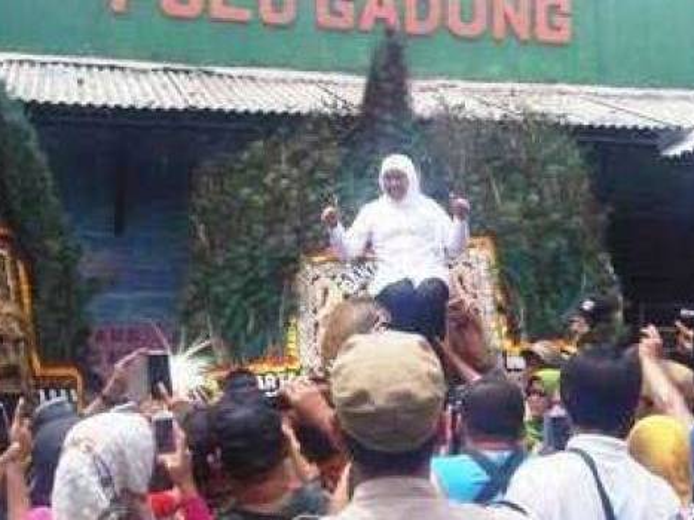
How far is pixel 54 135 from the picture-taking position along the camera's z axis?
41.8 feet

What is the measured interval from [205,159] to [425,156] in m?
2.02

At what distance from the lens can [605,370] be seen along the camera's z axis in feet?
12.7

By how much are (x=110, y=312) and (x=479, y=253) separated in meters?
3.95

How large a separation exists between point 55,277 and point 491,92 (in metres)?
6.41

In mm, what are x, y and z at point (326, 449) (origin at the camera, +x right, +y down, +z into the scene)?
(-57, 522, 4174)

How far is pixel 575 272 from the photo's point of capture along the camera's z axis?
11.4 metres

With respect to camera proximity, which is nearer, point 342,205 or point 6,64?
point 342,205

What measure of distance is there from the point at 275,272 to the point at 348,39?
425 centimetres

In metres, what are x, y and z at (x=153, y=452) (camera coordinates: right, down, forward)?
(-0.48, 0.48, 3.80)

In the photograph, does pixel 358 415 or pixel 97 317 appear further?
pixel 97 317

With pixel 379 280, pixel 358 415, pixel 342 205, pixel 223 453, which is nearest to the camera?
pixel 358 415

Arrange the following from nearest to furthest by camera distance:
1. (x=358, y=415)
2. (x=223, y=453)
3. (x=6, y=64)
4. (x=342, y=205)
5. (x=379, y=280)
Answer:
(x=358, y=415) → (x=223, y=453) → (x=379, y=280) → (x=342, y=205) → (x=6, y=64)

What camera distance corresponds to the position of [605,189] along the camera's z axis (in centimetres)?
1409

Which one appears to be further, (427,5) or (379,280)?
(427,5)

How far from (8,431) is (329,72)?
9.29 m

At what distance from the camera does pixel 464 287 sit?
33.8 feet

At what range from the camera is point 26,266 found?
8.92m

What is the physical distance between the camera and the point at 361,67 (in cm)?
1452

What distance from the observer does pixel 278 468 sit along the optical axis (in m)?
3.49

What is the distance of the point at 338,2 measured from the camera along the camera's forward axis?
14.5m

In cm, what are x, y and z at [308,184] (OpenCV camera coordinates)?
(-28, -55, 1105)

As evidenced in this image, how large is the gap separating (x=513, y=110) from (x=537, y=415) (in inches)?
246
